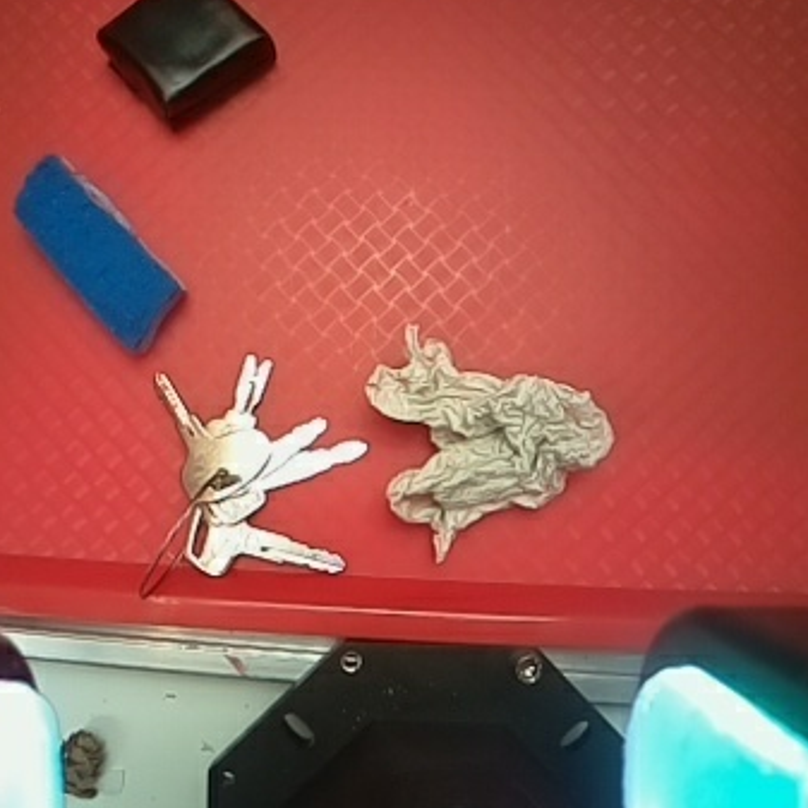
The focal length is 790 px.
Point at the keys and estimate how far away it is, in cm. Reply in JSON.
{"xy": [240, 478], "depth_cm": 27.6}
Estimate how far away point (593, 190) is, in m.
0.288
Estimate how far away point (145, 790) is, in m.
0.292
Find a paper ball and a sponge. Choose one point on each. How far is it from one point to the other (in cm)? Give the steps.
Paper ball: at (492, 442), depth: about 25.8 cm
Sponge: at (99, 250), depth: about 26.9 cm
Offset in the image plane: about 14.7 cm
Depth offset = 26.9 - 25.8 = 1.1 cm
Distance = sqrt(offset in the image plane^2 + depth offset^2) = sqrt(14.7^2 + 1.1^2) = 14.7 cm
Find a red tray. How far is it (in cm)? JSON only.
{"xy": [737, 99], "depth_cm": 29.0}
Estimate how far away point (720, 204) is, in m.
0.286
